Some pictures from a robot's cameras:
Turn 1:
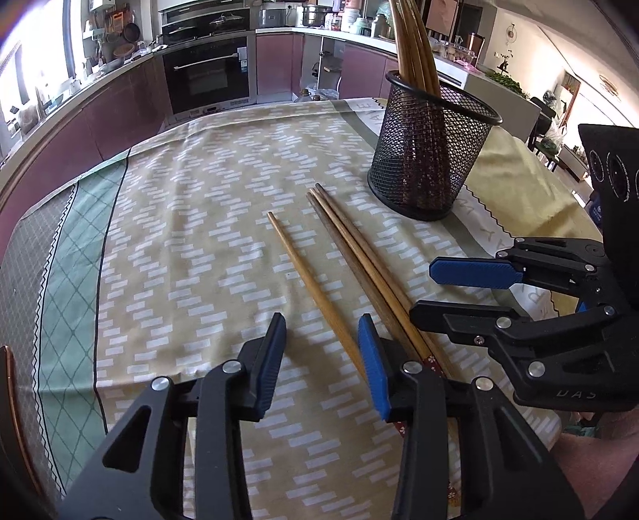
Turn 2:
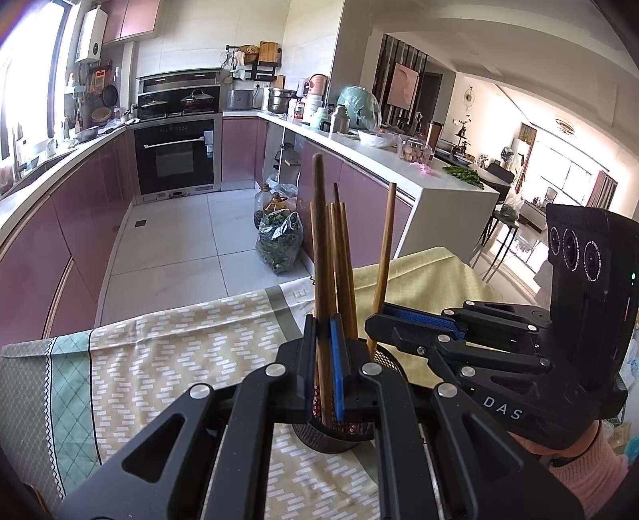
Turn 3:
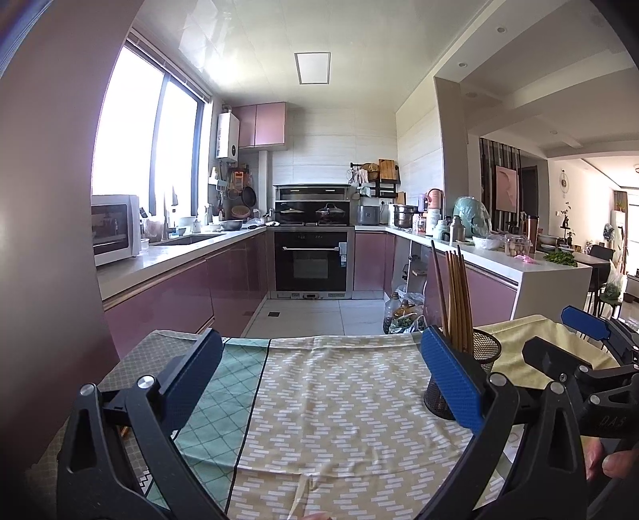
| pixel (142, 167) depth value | 52.2 inches. |
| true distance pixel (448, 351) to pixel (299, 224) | 100.2 inches. |
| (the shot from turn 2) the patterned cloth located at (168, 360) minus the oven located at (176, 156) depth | -61.5 inches. |
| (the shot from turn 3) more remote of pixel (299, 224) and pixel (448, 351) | Pixel (299, 224). |
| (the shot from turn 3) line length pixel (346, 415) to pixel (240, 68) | 97.3 inches. |
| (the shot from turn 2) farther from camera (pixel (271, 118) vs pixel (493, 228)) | Pixel (493, 228). |
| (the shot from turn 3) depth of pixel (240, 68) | 64.2 inches. |
